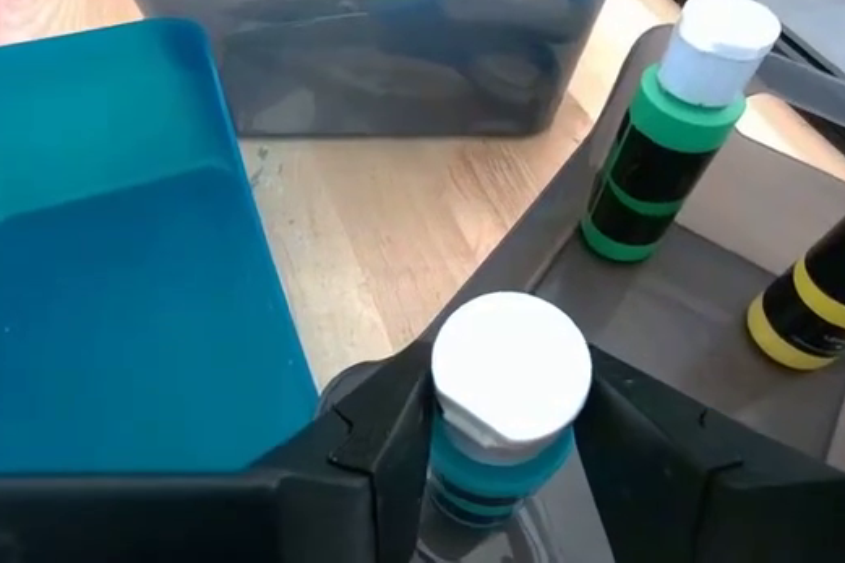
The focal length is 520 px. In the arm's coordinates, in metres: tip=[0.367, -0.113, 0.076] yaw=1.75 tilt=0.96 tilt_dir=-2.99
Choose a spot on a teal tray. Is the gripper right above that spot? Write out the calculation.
Teal tray: at (114, 357)
Where the gripper would land: (497, 361)
Gap right in the picture ≈ -0.125 m
Gap up in the picture ≈ 0.030 m
Picture right, in the arm's axes = (cos(yaw), sin(yaw)) = (cos(1.75), sin(1.75)) = (-0.178, 0.984)
Picture up, in the arm's axes = (-sin(yaw), cos(yaw)) = (-0.984, -0.178)
Move = gap right * picture right + gap up * picture up = -0.125 * (-0.178, 0.984) + 0.030 * (-0.984, -0.178) = (-0.007, -0.128) m
New position = tip + move = (0.367, -0.113) + (-0.007, -0.128) = (0.360, -0.241) m
Distance to move = sqrt((-0.007)^2 + (-0.128)^2) = 0.128 m
Lined up (within 0.02 m)? 0.128 >= 0.02, so no
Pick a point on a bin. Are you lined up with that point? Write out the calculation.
Bin: at (359, 57)
Where the gripper would land: (497, 361)
Gap right in the picture ≈ -0.048 m
Gap up in the picture ≈ 0.160 m
Picture right, in the arm's axes = (cos(yaw), sin(yaw)) = (cos(1.75), sin(1.75)) = (-0.178, 0.984)
Picture up, in the arm's axes = (-sin(yaw), cos(yaw)) = (-0.984, -0.178)
Move = gap right * picture right + gap up * picture up = -0.048 * (-0.178, 0.984) + 0.160 * (-0.984, -0.178) = (-0.149, -0.076) m
New position = tip + move = (0.367, -0.113) + (-0.149, -0.076) = (0.218, -0.189) m
Distance to move = sqrt((-0.149)^2 + (-0.076)^2) = 0.167 m
Lined up (within 0.02 m)? 0.167 >= 0.02, so no
